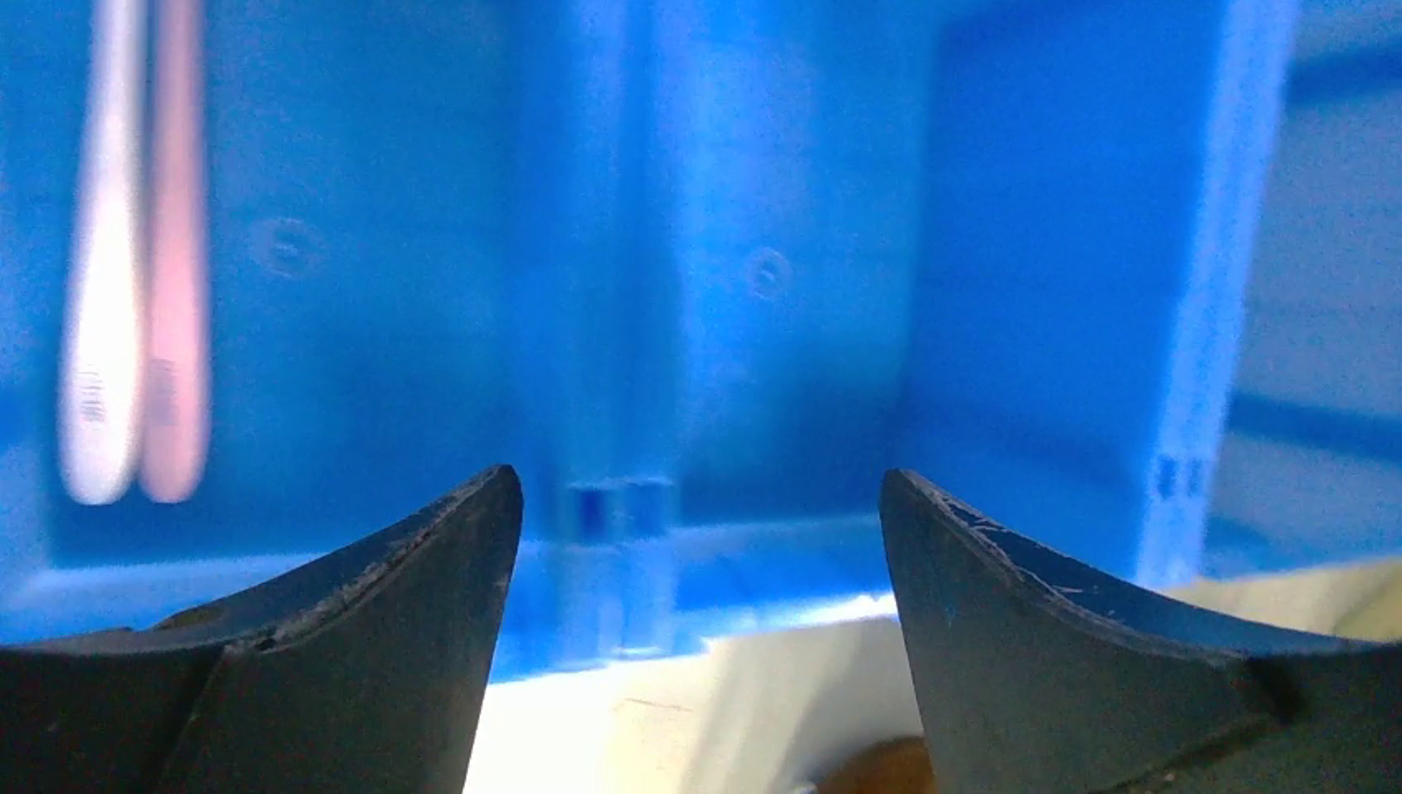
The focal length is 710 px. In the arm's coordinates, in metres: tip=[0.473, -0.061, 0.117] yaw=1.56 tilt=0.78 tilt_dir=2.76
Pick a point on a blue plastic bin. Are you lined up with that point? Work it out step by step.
Blue plastic bin: pixel (708, 255)
Where the gripper would land if lowered vertically: (602, 411)
Gap right in the picture ≈ 0.040 m
Gap up in the picture ≈ 0.052 m
Picture right, in the arm's axes = (cos(yaw), sin(yaw)) = (cos(1.56), sin(1.56)) = (0.011, 1.000)
Picture up, in the arm's axes = (-sin(yaw), cos(yaw)) = (-1.000, 0.011)
Move = gap right × picture right + gap up × picture up = 0.040 × (0.011, 1.000) + 0.052 × (-1.000, 0.011) = (-0.052, 0.041) m
Goal = tip + move = (0.473, -0.061) + (-0.052, 0.041) = (0.421, -0.020) m
Distance to move = √((-0.052)² + 0.041²) = 0.066 m
Lined up (within 0.02 m)? 0.066 ≥ 0.02, so no
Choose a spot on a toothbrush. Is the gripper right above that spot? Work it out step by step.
Toothbrush: pixel (100, 371)
Where the gripper would land if lowered vertically: (602, 411)
Gap right in the picture ≈ -0.139 m
Gap up in the picture ≈ 0.019 m
Picture right, in the arm's axes = (cos(yaw), sin(yaw)) = (cos(1.56), sin(1.56)) = (0.011, 1.000)
Picture up, in the arm's axes = (-sin(yaw), cos(yaw)) = (-1.000, 0.011)
Move = gap right × picture right + gap up × picture up = -0.139 × (0.011, 1.000) + 0.019 × (-1.000, 0.011) = (-0.021, -0.139) m
Goal = tip + move = (0.473, -0.061) + (-0.021, -0.139) = (0.452, -0.200) m
Distance to move = √((-0.021)² + (-0.139)²) = 0.141 m
Lined up (within 0.02 m)? 0.141 ≥ 0.02, so no
